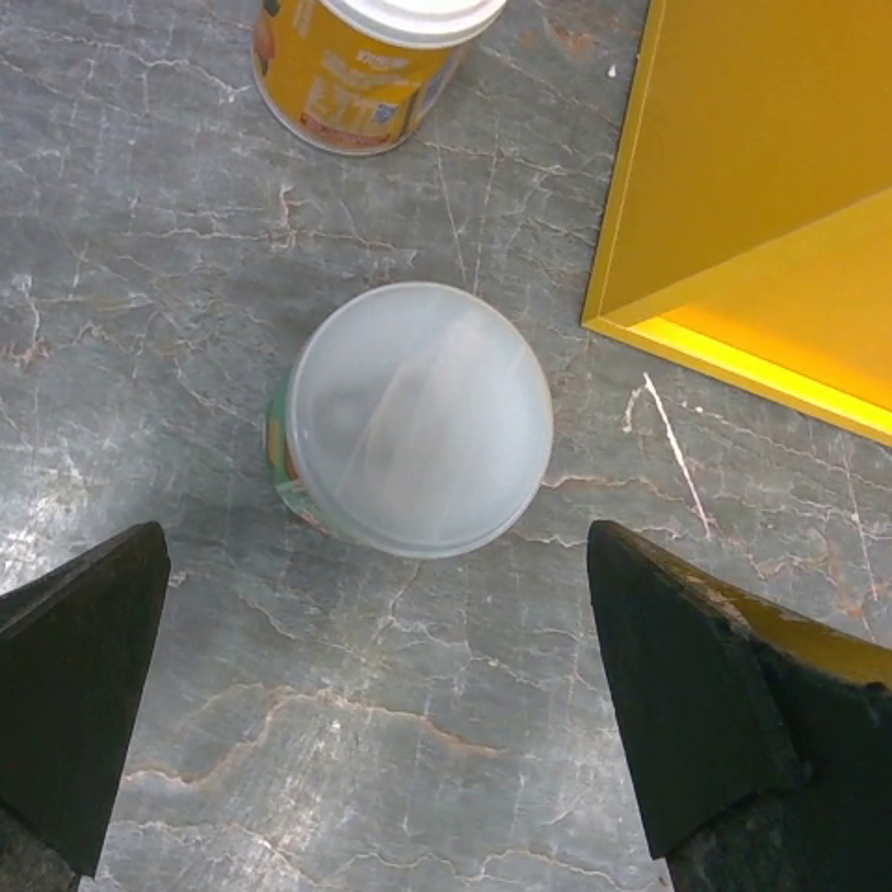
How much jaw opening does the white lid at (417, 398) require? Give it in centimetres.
It measures about 6.7 cm.
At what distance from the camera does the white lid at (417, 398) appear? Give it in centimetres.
About 17.5 cm from the camera.
